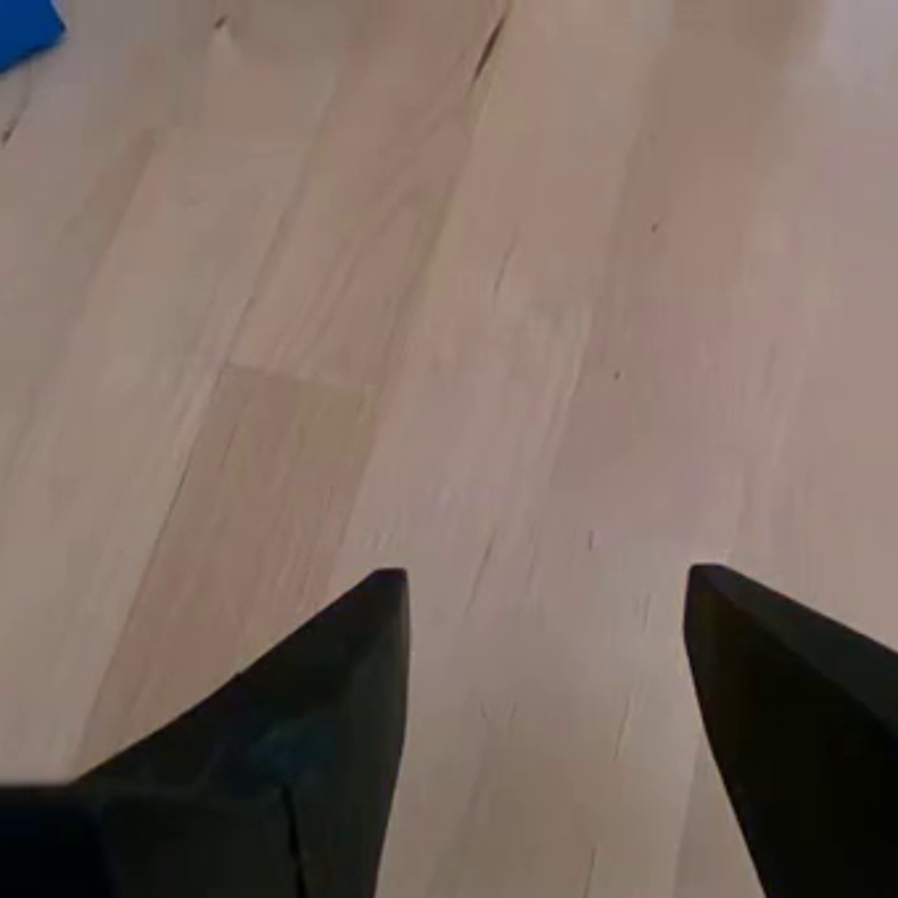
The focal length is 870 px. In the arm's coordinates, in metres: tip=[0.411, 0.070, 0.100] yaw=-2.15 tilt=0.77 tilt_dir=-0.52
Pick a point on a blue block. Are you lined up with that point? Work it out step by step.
Blue block: at (1, 40)
Where the gripper would land, going straight down: (532, 732)
Error right in the image ≈ -0.155 m
Error up in the image ≈ 0.201 m
Image right, in the arm's axes = (cos(yaw), sin(yaw)) = (cos(-2.15), sin(-2.15)) = (-0.547, -0.837)
Image up, in the arm's axes = (-sin(yaw), cos(yaw)) = (0.837, -0.547)
Move = error right × image right + error up × image up = -0.155 × (-0.547, -0.837) + 0.201 × (0.837, -0.547) = (0.253, 0.020) m
New position = tip + move = (0.411, 0.070) + (0.253, 0.020) = (0.664, 0.090) m
Distance to move = √(0.253² + 0.020²) = 0.254 m
Lined up (within 0.02 m)? 0.254 ≥ 0.02, so no
